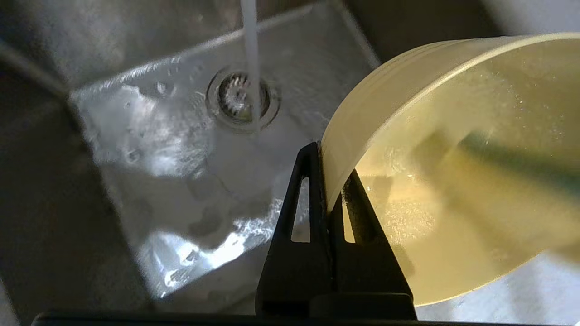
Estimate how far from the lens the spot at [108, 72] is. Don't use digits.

forty-five centimetres

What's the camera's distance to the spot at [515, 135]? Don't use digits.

fifteen centimetres

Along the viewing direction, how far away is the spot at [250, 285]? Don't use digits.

forty-four centimetres

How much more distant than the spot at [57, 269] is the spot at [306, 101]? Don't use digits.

twenty-seven centimetres

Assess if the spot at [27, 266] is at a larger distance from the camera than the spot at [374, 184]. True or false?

true

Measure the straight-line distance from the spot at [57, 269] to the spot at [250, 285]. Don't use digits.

twenty-five centimetres

